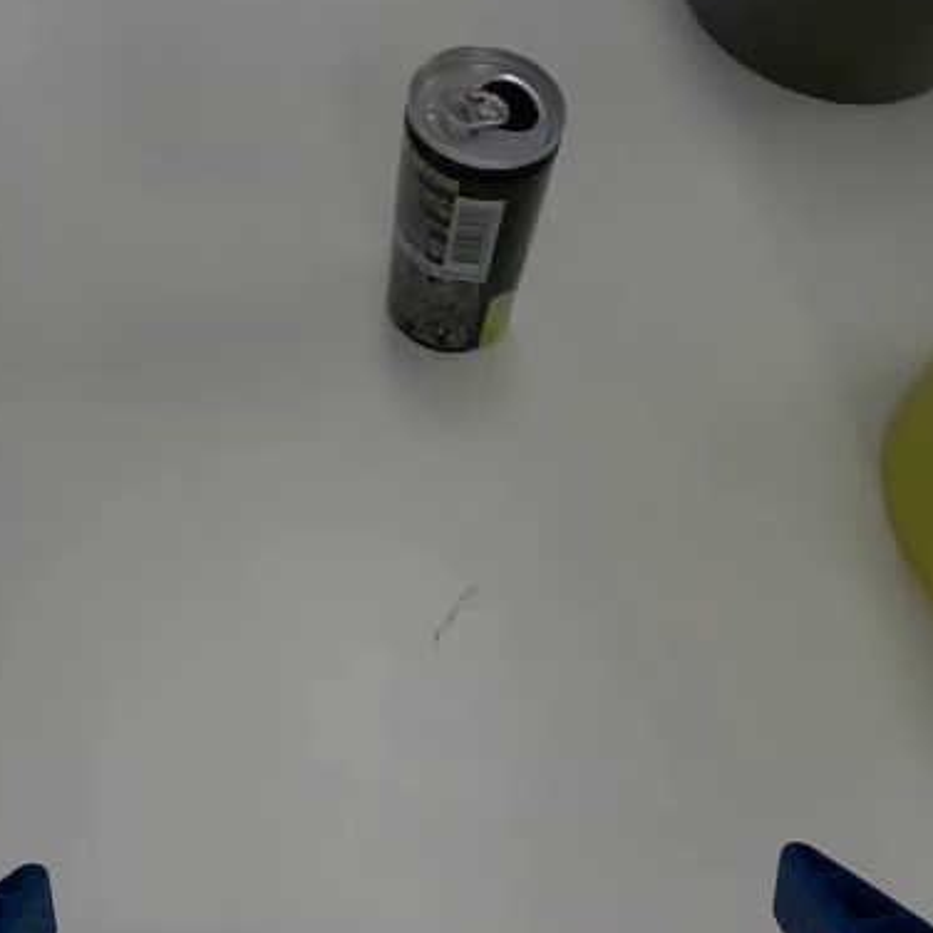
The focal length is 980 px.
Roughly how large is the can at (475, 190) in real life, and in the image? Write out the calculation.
Real size ~ 10.7 cm
Opposite edges: (456, 350), (493, 50)
Size in pixels = sqrt((493 - 456)**2 + (350 - 50)**2) = 302 px
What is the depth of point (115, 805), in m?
0.31
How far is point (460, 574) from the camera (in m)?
0.36
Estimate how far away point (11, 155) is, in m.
0.40
